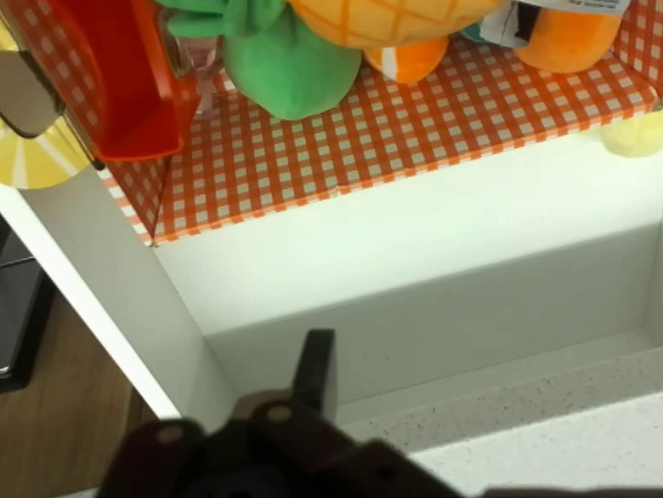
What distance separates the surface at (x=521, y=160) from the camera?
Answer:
~42.3 cm
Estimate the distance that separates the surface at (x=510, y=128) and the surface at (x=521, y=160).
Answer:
~9.6 cm
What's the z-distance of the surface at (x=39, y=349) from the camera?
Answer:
~49.6 cm
